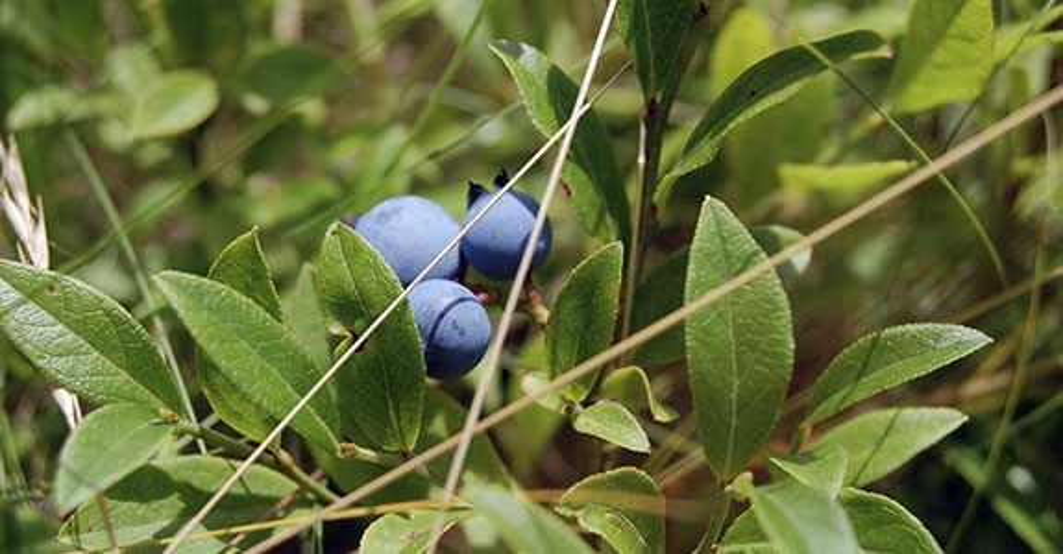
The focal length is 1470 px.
From the lens, the blueberry cluster located at <440, 287> is about 11cm away.
From the lens, the green leaf located at <736, 342> is about 11cm away.
From the lens, the blueberry located at <411, 235> is about 12cm away.
